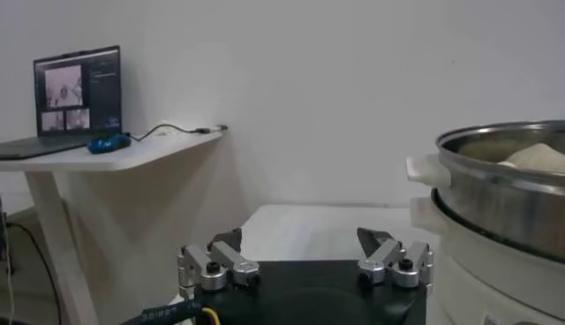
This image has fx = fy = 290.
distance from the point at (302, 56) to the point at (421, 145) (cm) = 34
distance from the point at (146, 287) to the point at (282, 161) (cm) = 75
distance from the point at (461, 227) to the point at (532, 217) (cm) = 7
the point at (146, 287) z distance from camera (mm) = 1062
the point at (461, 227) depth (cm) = 30
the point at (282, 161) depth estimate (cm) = 77
